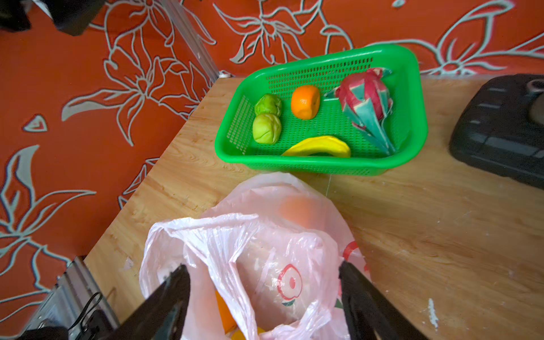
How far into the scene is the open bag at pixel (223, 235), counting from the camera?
18.7 centimetres
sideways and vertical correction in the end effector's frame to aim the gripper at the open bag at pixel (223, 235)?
3.9 centimetres left, 5.5 centimetres down
